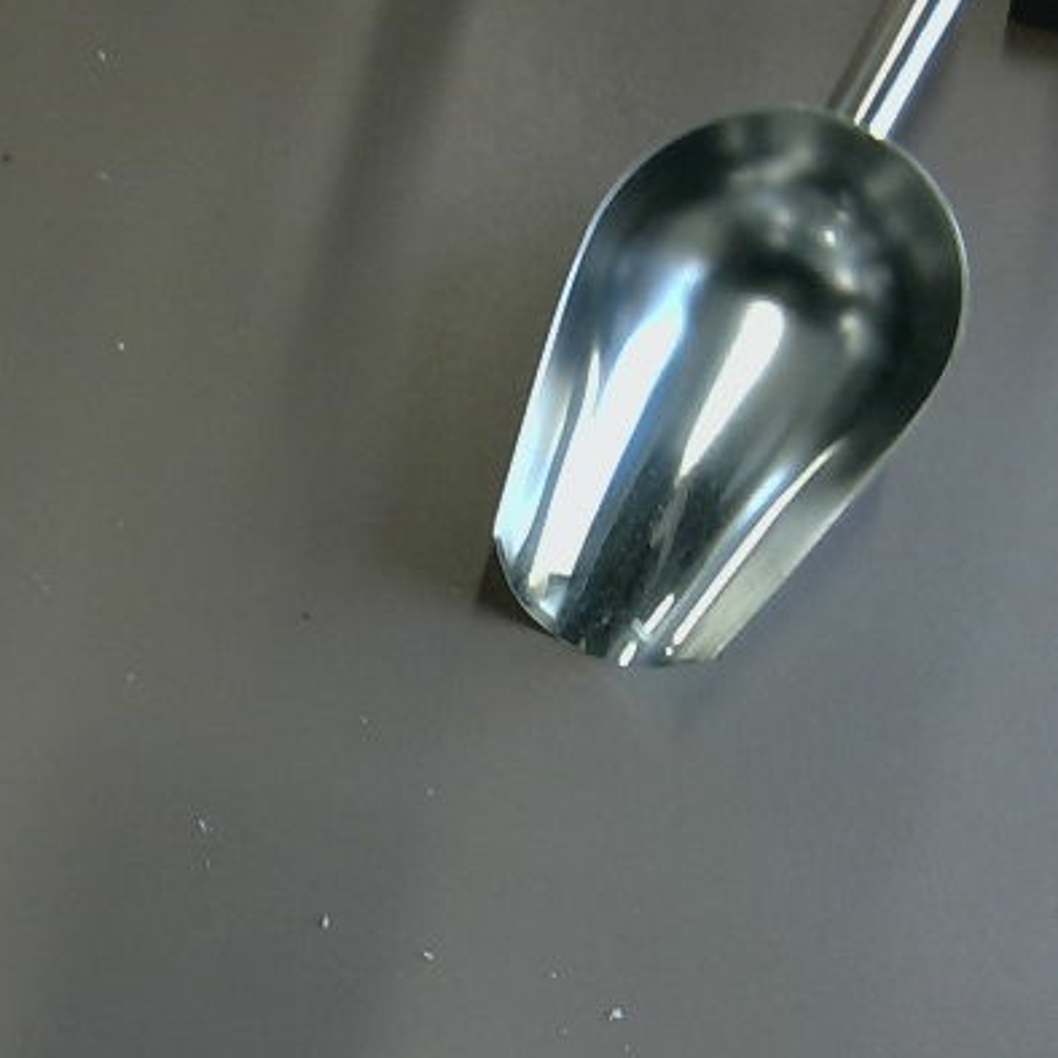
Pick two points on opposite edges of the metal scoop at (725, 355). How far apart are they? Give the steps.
Physical size: about 17.7 cm
Edge pixels: (540, 620), (934, 57)
Size in the image = sqrt((934 - 540)^2 + (620 - 57)^2) = 687 px
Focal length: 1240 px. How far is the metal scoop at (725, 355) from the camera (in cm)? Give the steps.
Distance = focal length * physical size / size in the image = 1240 * 17.7 / 687 = 31.9 cm
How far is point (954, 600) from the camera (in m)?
0.341
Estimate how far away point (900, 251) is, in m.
0.319
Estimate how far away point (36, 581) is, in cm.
35.7
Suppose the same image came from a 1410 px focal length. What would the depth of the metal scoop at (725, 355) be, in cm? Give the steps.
Distance = focal length * physical size / size in the image = 1410 * 17.7 / 687 = 36.3 cm
